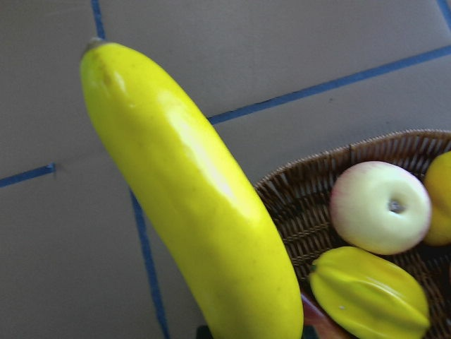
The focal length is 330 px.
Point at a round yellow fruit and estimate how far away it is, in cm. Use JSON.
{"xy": [437, 178], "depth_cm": 27.9}
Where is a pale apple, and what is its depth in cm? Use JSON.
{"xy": [379, 201], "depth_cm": 26.6}
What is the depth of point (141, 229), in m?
0.364
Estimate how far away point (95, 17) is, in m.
0.421
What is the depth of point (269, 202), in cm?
32.3
